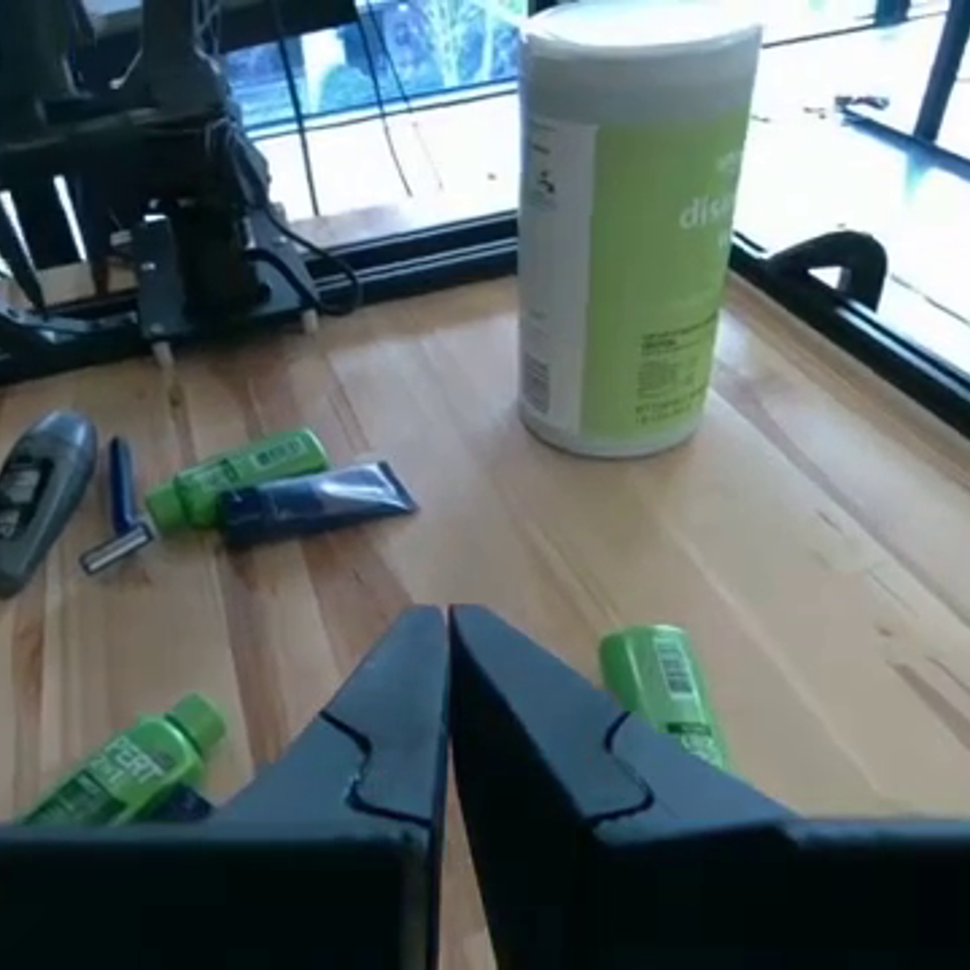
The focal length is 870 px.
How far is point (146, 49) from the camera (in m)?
0.534
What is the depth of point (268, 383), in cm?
57.1
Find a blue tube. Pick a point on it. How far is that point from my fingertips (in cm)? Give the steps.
Where the fingertips would meet: pixel (458, 631), depth: about 10.9 cm
Blue tube: pixel (292, 507), depth: about 44.6 cm
Forward = object depth - fingertip depth = 44.6 - 10.9 = 33.7 cm
Right of the fingertips: about -5.2 cm
Down from the fingertips: about -0.6 cm
Distance = sqrt(forward^2 + right^2 + down^2) = sqrt(33.7^2 + (-5.2)^2 + (-0.6)^2) = 34.1 cm
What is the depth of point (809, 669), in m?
0.362
